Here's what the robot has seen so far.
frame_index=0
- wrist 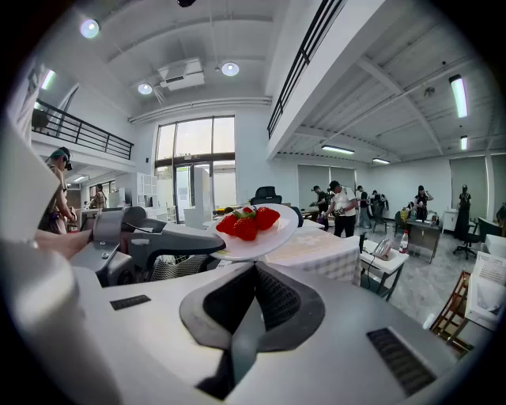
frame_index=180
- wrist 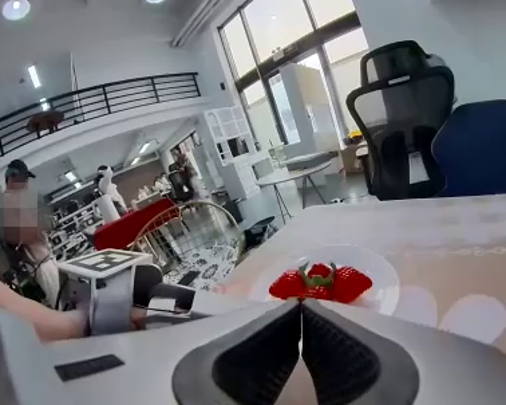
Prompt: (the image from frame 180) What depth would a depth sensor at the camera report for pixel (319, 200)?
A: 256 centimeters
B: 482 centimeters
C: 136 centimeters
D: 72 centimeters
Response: A

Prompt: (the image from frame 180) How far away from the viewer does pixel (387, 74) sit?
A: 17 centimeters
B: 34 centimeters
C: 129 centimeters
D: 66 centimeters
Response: D

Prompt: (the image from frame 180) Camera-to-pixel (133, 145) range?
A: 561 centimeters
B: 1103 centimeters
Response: A

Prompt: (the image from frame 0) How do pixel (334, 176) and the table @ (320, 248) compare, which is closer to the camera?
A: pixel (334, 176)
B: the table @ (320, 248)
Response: B

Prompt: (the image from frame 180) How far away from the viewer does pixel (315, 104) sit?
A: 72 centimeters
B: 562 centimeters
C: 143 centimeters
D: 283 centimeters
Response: D

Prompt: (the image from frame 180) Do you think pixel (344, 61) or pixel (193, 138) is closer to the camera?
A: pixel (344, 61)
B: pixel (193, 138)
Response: A

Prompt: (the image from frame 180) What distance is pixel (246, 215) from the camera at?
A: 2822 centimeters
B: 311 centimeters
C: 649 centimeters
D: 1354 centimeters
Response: B

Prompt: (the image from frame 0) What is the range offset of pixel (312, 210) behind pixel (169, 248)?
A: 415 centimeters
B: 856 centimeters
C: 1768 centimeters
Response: A

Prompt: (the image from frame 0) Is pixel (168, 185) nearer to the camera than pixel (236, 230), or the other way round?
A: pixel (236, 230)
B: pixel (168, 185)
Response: A

